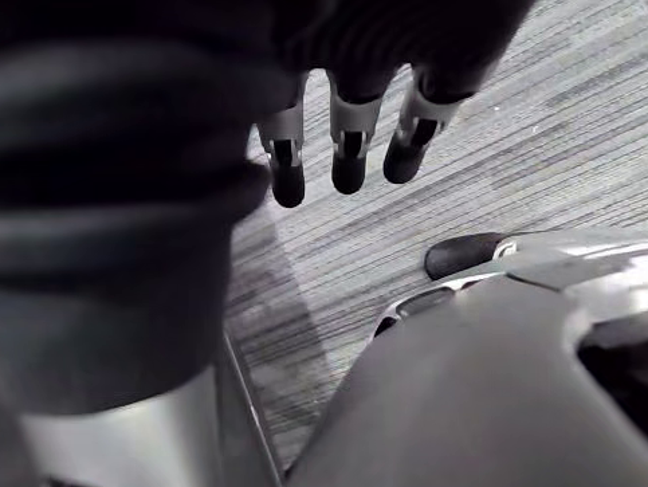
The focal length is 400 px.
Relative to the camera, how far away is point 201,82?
0.051 m

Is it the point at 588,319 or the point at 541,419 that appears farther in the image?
the point at 588,319

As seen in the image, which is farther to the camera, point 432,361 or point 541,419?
point 432,361

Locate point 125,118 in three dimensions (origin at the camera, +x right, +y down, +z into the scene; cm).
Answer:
(-2.3, -1.5, 4.7)

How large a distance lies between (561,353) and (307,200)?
24.20 inches

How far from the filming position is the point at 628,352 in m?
0.118

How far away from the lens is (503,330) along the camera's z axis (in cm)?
13.2

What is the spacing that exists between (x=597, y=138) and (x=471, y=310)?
56.4cm

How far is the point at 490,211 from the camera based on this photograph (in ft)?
2.059

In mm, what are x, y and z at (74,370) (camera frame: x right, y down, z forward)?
(-38, 19, 57)

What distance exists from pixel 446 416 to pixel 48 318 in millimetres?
86

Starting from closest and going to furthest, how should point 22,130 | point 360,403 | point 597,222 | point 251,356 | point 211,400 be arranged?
point 22,130
point 211,400
point 360,403
point 597,222
point 251,356

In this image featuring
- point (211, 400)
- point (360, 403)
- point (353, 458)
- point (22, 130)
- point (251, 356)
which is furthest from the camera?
point (251, 356)

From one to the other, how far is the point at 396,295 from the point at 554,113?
1.112 ft

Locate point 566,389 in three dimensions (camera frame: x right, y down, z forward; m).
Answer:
(0.056, 0.034, 0.096)

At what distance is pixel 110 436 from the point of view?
61mm

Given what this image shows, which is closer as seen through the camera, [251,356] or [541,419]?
[541,419]

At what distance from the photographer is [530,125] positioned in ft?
2.036

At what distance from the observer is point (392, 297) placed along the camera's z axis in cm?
66.0

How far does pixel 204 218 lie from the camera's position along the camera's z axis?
0.058 m

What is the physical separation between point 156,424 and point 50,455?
0.017 meters

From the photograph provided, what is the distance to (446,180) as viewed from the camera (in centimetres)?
64.8

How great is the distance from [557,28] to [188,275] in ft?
2.369
